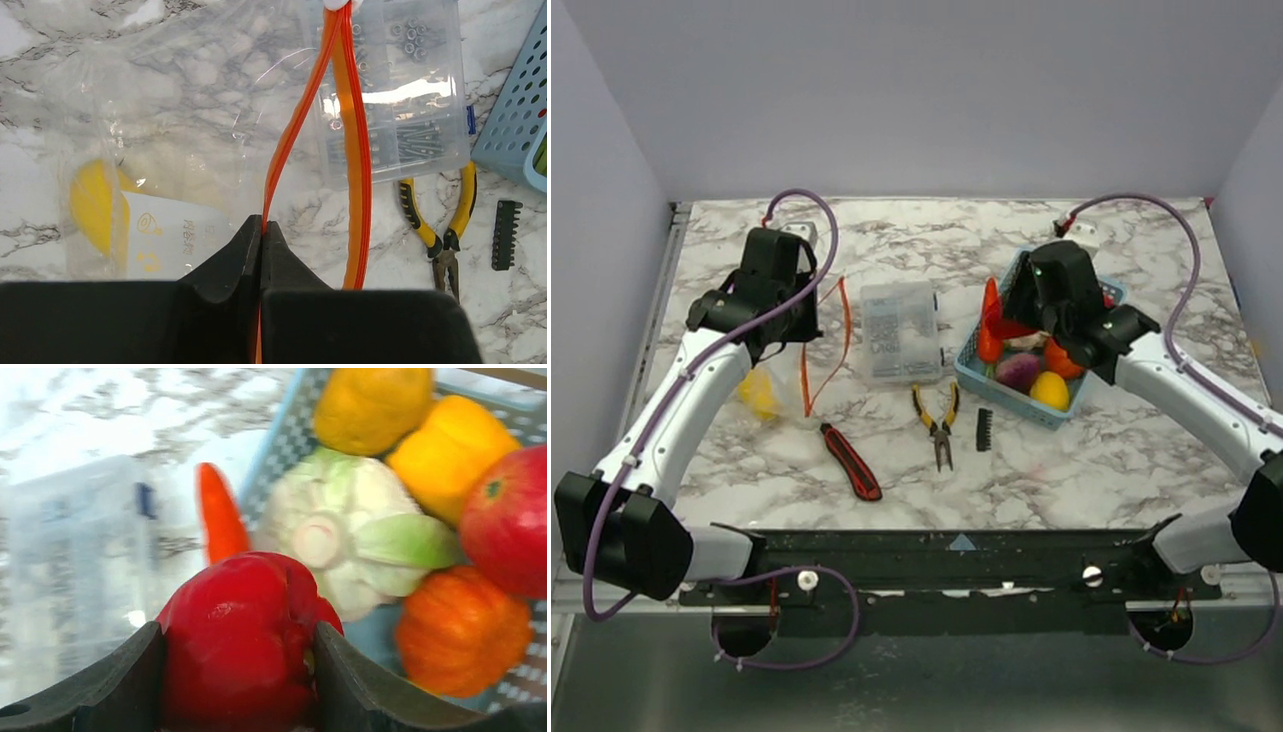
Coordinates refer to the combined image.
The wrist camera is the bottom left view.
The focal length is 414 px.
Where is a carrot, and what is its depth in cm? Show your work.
Pixel: (219, 513)
Edge pixels: (199, 515), (238, 508)
Size in the image = √((238 - 199)² + (515 - 508)²) = 40 px
Actual size ≈ 2.2 cm
Depth = focal length × actual size / size in the image = 414 × 2.2 / 40 = 22.8 cm
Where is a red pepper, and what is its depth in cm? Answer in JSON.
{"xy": [240, 639], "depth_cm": 12.0}
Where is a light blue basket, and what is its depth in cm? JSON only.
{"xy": [288, 438], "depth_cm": 28.4}
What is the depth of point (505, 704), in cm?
25.3
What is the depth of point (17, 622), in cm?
40.5
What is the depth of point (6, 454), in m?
0.43
